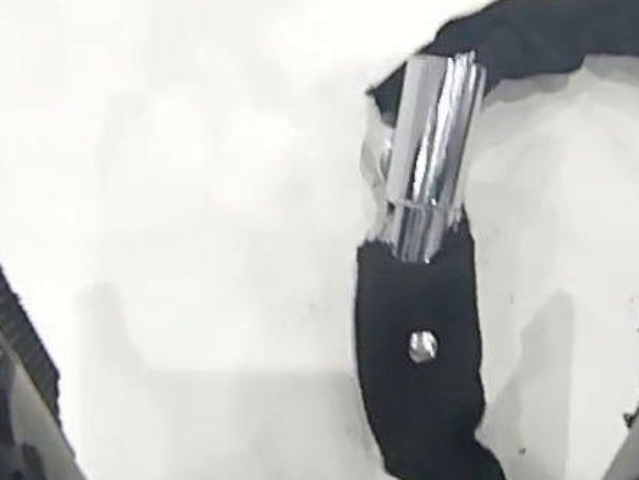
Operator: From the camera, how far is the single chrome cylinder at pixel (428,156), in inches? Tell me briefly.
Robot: The camera sees the single chrome cylinder at pixel (428,156) at a depth of 6.1 inches.
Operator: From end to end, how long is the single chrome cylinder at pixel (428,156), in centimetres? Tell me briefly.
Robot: Taking its longest dimension, the single chrome cylinder at pixel (428,156) measures about 4.6 centimetres.
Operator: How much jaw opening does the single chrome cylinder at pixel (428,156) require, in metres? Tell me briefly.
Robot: For the single chrome cylinder at pixel (428,156), the width is 0.017 metres.
